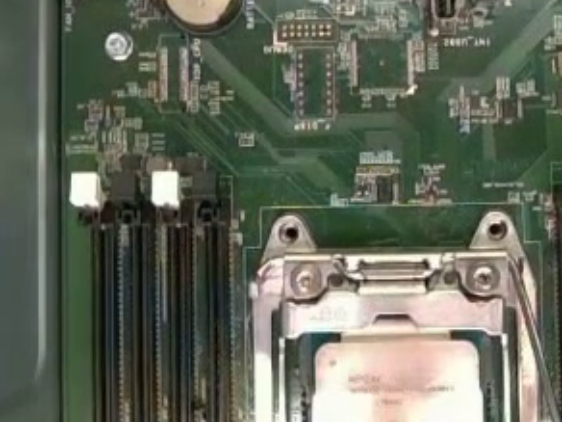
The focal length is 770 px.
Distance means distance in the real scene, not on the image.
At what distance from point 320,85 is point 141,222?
60mm

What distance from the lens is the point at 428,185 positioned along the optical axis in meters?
0.20

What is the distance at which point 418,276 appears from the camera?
0.20m

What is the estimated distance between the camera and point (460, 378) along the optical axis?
19.6 cm

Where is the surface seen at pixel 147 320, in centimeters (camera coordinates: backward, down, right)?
(-21.1, 2.9, -3.5)

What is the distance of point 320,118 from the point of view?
208 millimetres

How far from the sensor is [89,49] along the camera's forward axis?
215 millimetres

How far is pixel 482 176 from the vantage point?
7.97 inches

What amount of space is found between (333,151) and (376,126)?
1.3 cm

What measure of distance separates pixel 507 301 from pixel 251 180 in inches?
2.98

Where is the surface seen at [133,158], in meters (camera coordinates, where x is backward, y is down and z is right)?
(-0.214, -0.014, -0.040)

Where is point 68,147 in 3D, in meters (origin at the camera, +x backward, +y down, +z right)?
(-0.216, -0.018, -0.058)

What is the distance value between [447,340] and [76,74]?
0.12 metres

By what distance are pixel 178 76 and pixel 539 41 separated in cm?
10.0

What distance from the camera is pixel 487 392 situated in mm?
198

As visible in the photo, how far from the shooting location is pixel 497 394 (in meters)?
0.20

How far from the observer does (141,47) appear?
0.700 feet

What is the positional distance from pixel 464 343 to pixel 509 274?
0.071 feet
